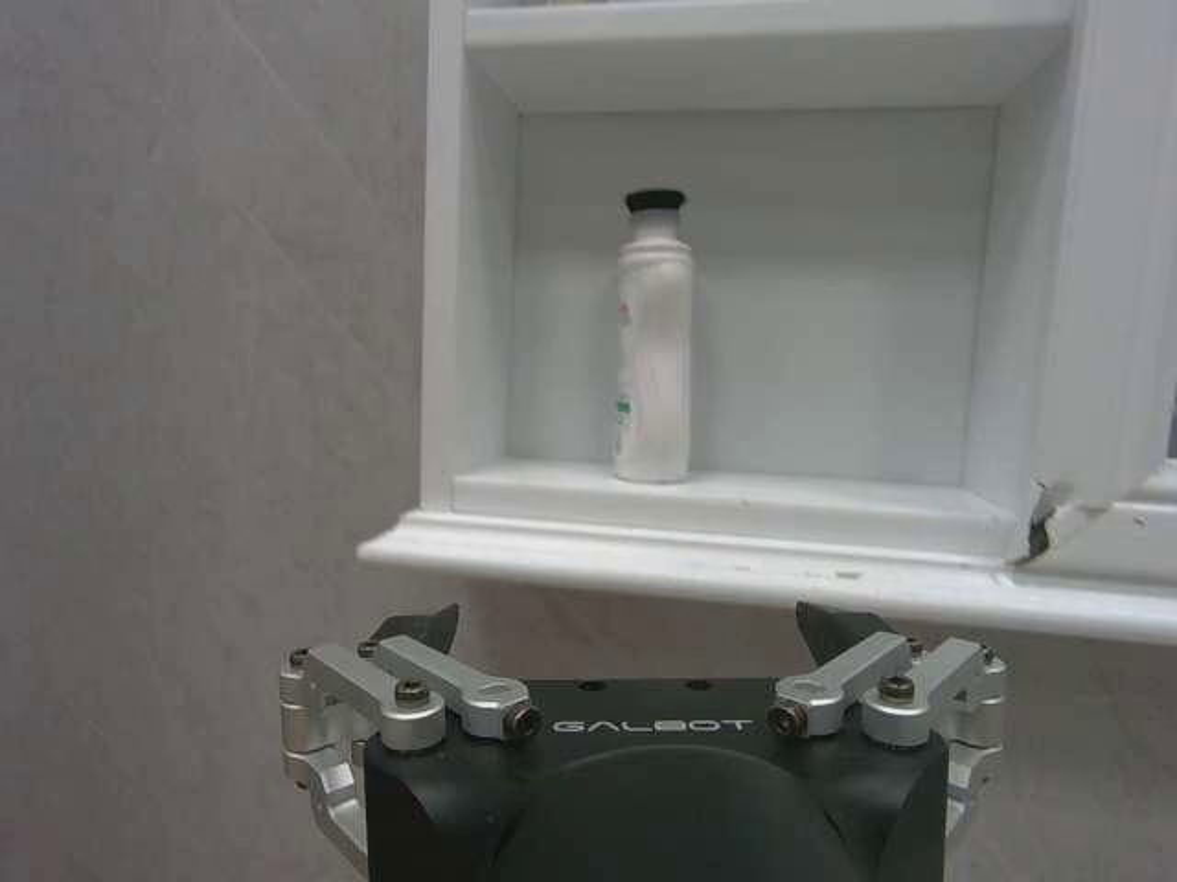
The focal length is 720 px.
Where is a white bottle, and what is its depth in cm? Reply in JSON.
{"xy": [655, 280], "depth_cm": 35.7}
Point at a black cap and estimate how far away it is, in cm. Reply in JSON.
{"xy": [639, 201], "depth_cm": 36.0}
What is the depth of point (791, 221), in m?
0.404
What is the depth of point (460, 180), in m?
0.342
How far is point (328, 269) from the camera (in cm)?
45.9
